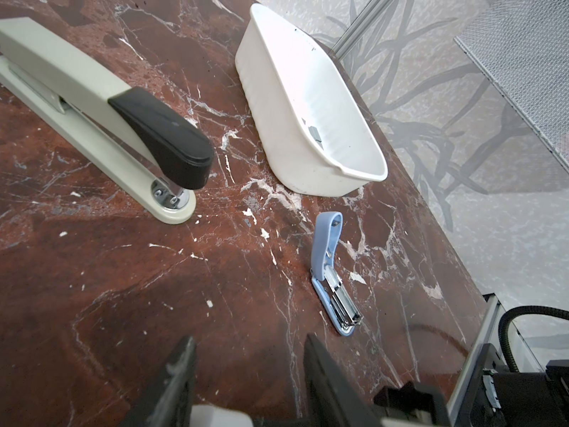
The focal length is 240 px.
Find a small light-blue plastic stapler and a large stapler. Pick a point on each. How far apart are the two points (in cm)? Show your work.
Small light-blue plastic stapler: pixel (339, 306), depth ≈ 22.1 cm
Large stapler: pixel (135, 138), depth ≈ 14.2 cm
Gap in the image plane ≈ 19.4 cm
Depth gap = 22.1 - 14.2 = 7.9 cm
Distance = sqrt(gap in the image plane^2 + depth gap^2) = sqrt(19.4^2 + 7.9^2) = 20.9 cm
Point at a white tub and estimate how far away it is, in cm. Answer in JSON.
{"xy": [327, 168], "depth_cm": 23.1}
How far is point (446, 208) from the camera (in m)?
0.59
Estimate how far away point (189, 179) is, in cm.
14.8
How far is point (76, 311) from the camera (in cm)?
12.7
